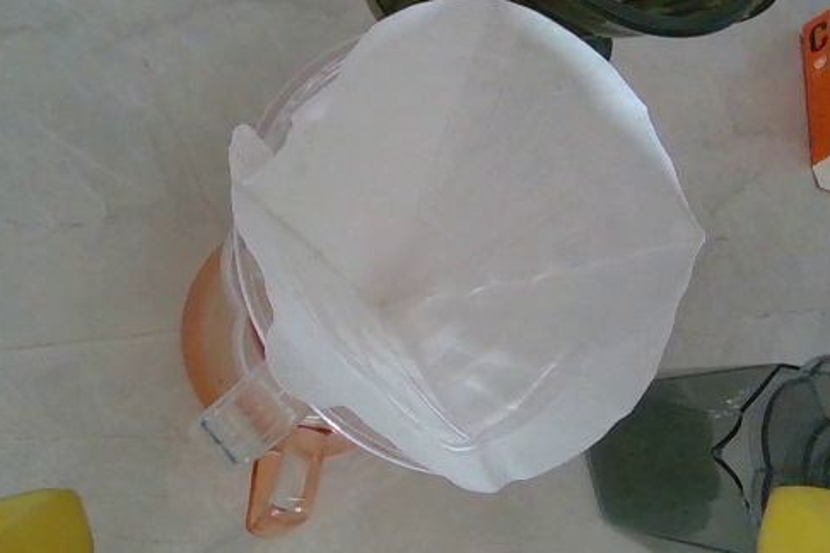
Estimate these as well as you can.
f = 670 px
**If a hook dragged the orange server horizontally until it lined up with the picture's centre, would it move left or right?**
right

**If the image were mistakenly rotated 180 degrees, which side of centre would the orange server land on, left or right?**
right

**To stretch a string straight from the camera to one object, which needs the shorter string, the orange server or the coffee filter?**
the coffee filter

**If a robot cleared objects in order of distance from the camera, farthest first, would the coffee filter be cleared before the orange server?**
no

